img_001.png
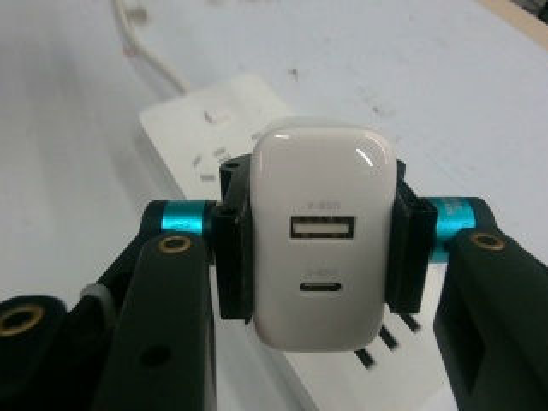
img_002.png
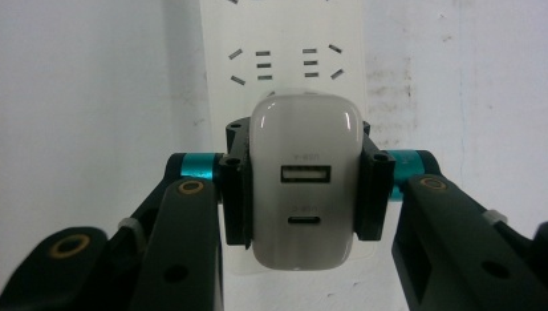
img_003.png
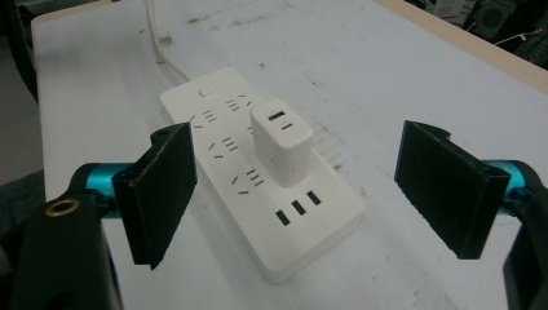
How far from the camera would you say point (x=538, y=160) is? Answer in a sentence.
Point (x=538, y=160) appears at a camera distance of 25.8 centimeters.

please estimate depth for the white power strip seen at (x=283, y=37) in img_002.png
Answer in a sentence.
Measured from the camera, the white power strip seen at (x=283, y=37) in img_002.png is 15.4 centimeters away.

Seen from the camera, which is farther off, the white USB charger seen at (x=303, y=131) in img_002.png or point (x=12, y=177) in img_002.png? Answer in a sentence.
Of the white USB charger seen at (x=303, y=131) in img_002.png and point (x=12, y=177) in img_002.png, the one with the larger depth is point (x=12, y=177) in img_002.png.

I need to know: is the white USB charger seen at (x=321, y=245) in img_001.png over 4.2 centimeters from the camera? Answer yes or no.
Yes.

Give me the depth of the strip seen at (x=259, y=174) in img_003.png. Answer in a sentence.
The strip seen at (x=259, y=174) in img_003.png has a depth from the camera of 22.3 centimeters.

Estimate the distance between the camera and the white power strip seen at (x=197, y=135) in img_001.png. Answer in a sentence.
The white power strip seen at (x=197, y=135) in img_001.png appears at a camera distance of 22.3 centimeters.

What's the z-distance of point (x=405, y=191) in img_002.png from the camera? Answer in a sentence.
The estimated depth of point (x=405, y=191) in img_002.png from the camera is 7.7 centimeters.

